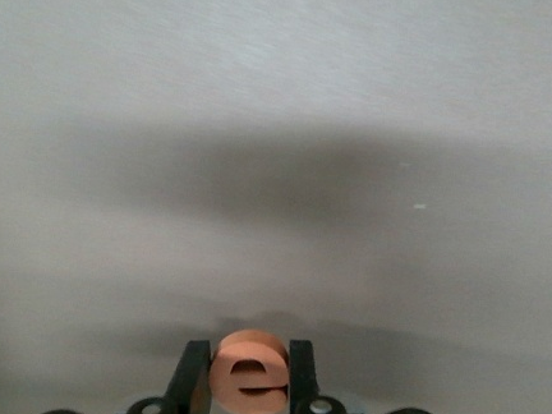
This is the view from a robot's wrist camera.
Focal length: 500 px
(1) From the camera, how far is point (x=50, y=13)? Tell me briefly.
Solution: Roughly 0.166 m from the viewpoint.
(2) what depth is point (x=146, y=81) at
Tell me briefly.
Solution: Close to 0.170 m.
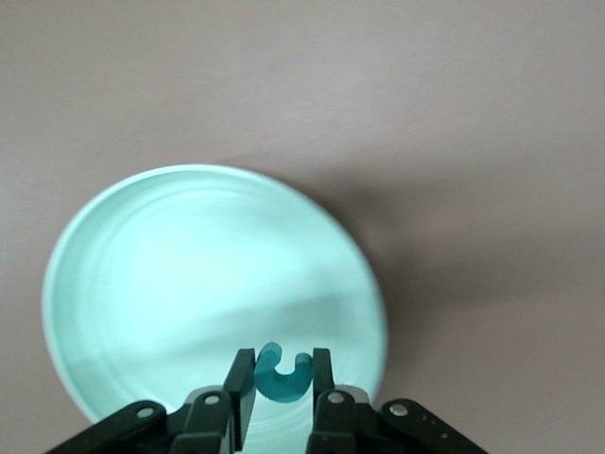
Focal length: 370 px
(3) From the camera, how far is point (x=160, y=192)? Tell me briefly.
Solution: Roughly 0.203 m from the viewpoint.
(4) what depth is point (x=239, y=196) at
Tell me briefly.
Solution: Close to 0.200 m.
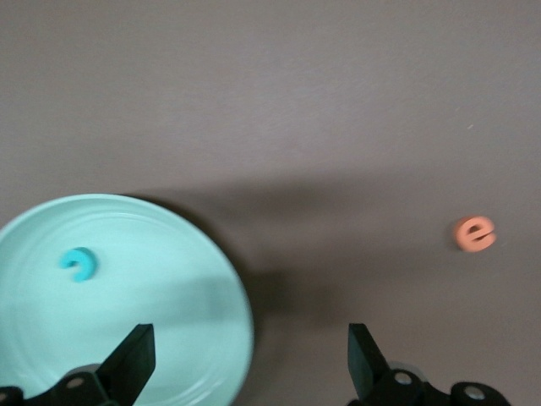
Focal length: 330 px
(5) From the camera, how far is point (x=189, y=200)? Tell me briefly.
Solution: Roughly 0.239 m from the viewpoint.
(6) what depth is point (x=319, y=82) at
Tell me briefly.
Solution: Close to 0.226 m.
